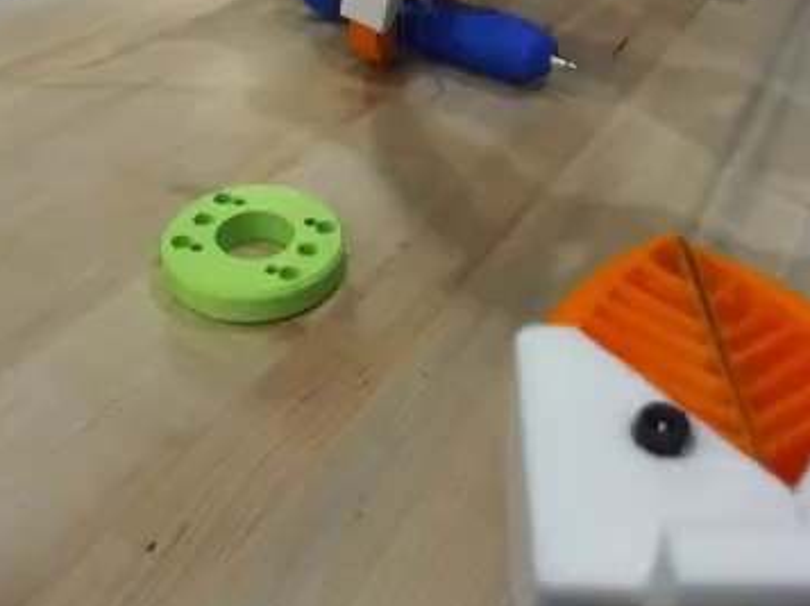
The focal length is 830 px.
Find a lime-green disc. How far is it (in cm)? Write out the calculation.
Location: (250, 248)
Opposite edges: (162, 254), (346, 254)
Size in the image = 346 - 162 = 184 px
Actual size ≈ 8.7 cm
Distance from the camera = focal length * actual size / size in the image = 830 * 8.7 / 184 = 39.2 cm
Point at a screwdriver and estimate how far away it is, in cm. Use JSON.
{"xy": [482, 41], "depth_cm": 59.2}
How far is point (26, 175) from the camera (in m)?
0.462
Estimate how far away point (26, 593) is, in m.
0.281
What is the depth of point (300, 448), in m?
0.340
